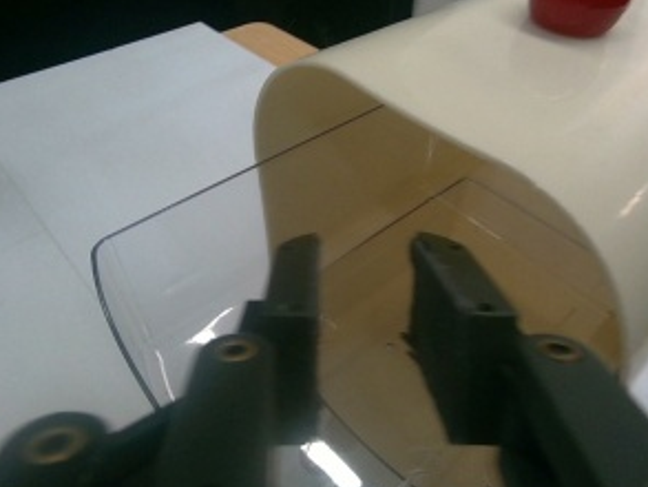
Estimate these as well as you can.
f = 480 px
Range to the spot at pixel [208, 293]? (in cm)
=> 32.7 cm
In three-dimensional space, how far apart are the cream box at pixel [520, 125] and the spot at pixel [346, 198]? (in cm)
=> 11.6 cm
What distance is the spot at pixel [622, 315] from the camera at? (in cm)
=> 8.4 cm
The spot at pixel [518, 160] vs the spot at pixel [346, 198], which is nearer the lens?
=> the spot at pixel [518, 160]
please estimate depth for the cream box at pixel [520, 125]
(in cm)
=> 9.8 cm
What's the depth of the spot at pixel [611, 266] in this frame? (in cm)
=> 8.5 cm
